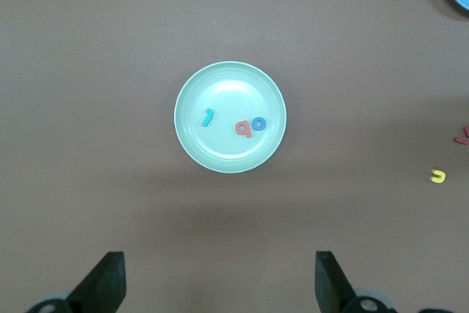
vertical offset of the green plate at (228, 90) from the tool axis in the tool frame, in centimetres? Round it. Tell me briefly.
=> You'd move 11 centimetres up.
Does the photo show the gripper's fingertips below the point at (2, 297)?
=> No.
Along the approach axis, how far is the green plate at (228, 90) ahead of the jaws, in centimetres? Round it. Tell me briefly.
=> 43 centimetres forward.
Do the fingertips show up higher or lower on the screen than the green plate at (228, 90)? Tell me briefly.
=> In the photo, the fingertips appear lower than the green plate at (228, 90).
